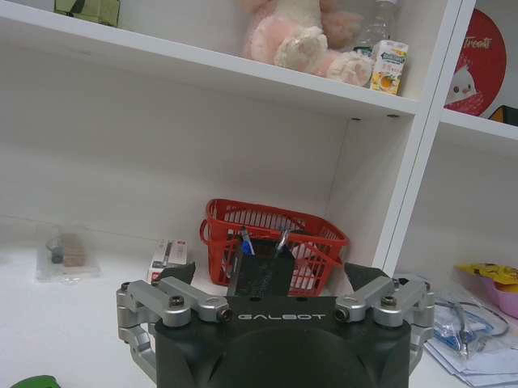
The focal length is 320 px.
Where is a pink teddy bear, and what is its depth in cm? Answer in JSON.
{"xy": [292, 34], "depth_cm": 37.4}
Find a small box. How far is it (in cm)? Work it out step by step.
Pixel: (389, 54)
Edge pixels: (375, 63), (402, 70)
Apparent span = √((402 − 375)² + (70 − 63)²) = 28 px
Real span ≈ 3.9 cm
Distance from the camera = focal length × real span ÷ apparent span = 320 × 3.9 ÷ 28 = 44.6 cm
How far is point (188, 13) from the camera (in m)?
0.545
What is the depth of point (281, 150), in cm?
60.7
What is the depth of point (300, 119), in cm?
59.8
